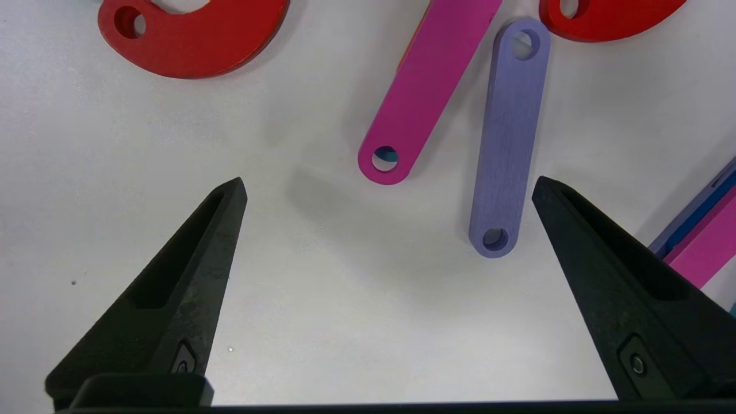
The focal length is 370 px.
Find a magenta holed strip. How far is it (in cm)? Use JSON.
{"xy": [425, 86], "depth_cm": 12.7}
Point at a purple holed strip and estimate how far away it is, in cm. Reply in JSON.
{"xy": [508, 138], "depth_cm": 13.6}
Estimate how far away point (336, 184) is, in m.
0.145
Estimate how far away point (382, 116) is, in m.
0.130
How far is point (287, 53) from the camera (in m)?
0.131
